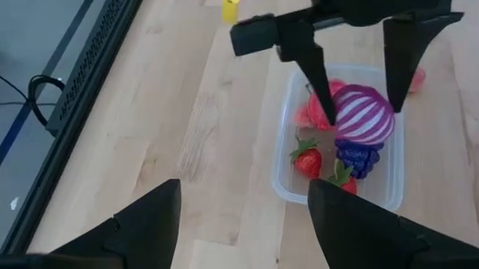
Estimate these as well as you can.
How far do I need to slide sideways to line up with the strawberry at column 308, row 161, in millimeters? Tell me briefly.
Close to 86 mm to the right.

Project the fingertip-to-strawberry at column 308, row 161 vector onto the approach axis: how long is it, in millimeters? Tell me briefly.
I'd say 204 mm.

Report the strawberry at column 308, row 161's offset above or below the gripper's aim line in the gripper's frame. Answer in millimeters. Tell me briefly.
The gripper should go 75 mm down.

